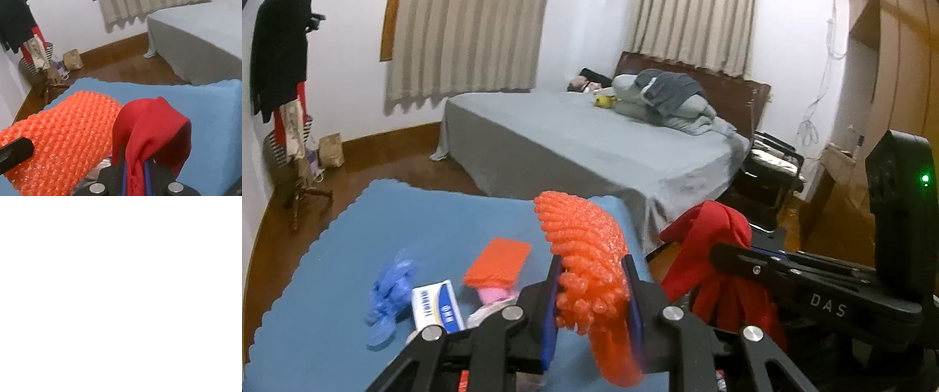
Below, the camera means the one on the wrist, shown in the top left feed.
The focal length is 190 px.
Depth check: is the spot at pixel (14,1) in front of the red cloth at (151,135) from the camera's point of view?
Nope
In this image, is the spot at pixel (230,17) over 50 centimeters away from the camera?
Yep
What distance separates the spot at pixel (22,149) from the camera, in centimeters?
Somewhere near 13.0 centimeters.
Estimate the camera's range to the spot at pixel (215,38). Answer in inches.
About 36.0 inches from the camera.
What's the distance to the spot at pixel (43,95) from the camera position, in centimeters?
That's 204.0 centimeters.
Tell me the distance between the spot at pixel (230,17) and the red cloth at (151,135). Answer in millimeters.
Approximately 1449 millimeters.
